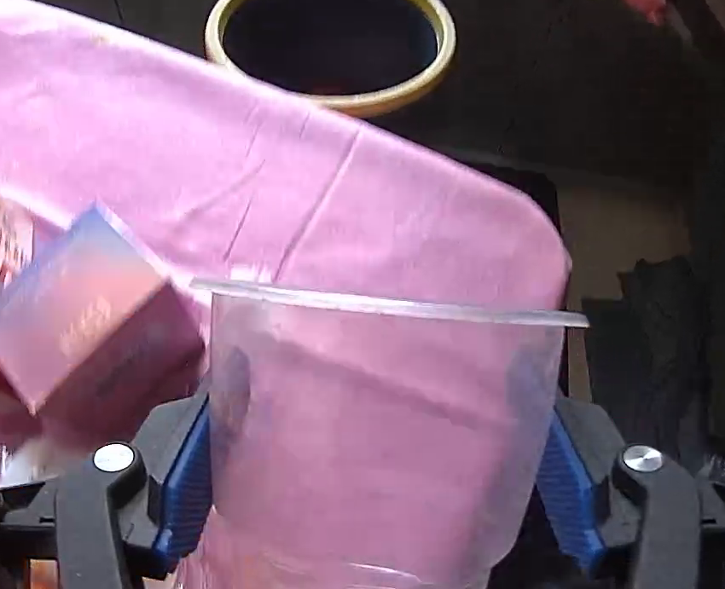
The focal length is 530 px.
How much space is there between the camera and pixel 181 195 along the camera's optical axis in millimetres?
295

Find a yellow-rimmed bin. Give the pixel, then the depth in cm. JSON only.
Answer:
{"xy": [331, 36], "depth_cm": 54.9}

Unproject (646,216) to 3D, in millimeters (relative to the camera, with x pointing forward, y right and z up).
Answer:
(1151, 699, 177)

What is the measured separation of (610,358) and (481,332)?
1054mm

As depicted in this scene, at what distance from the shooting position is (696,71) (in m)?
0.796

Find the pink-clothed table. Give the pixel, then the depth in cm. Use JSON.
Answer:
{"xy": [177, 147], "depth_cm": 31.0}

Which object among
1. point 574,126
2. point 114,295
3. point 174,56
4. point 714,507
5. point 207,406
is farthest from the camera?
point 574,126

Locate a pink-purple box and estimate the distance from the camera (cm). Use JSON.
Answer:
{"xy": [92, 326], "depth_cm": 17.8}

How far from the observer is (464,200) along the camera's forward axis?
0.308 m

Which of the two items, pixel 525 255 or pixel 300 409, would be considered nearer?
pixel 300 409

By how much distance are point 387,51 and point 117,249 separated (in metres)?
0.446

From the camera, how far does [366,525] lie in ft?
0.289

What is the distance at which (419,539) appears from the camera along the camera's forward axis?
0.090m

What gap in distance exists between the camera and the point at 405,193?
1.007ft

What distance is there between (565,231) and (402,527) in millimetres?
1150

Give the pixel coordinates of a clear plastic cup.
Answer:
(374,487)

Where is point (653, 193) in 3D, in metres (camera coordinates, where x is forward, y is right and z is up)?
(1.176, 0.744, 0.241)

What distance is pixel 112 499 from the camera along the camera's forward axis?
0.237ft

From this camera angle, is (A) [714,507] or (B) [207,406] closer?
(A) [714,507]

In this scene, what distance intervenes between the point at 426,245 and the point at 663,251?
1067mm

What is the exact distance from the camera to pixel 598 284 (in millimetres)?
1072
